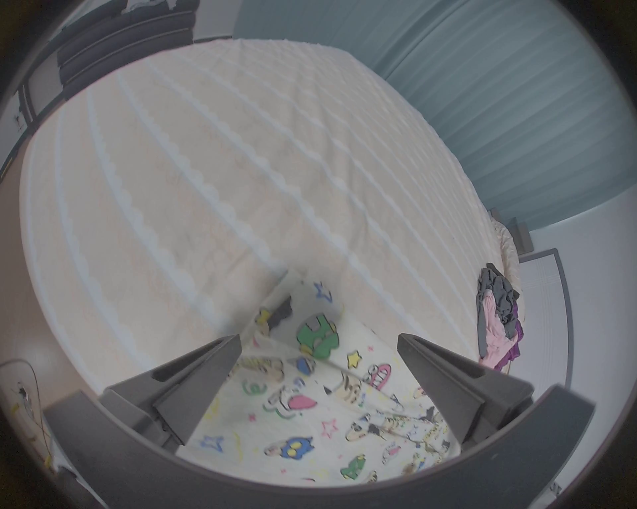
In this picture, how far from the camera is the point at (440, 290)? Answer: Estimated at 30.4 cm.
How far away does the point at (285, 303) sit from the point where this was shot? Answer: Depth: 16.6 cm.
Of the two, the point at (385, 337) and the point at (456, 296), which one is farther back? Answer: The farther one is the point at (456, 296).
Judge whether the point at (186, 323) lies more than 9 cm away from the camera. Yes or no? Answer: yes
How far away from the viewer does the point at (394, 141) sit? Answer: Somewhere near 38.8 cm.
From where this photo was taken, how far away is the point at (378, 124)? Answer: Maybe 37.9 cm.
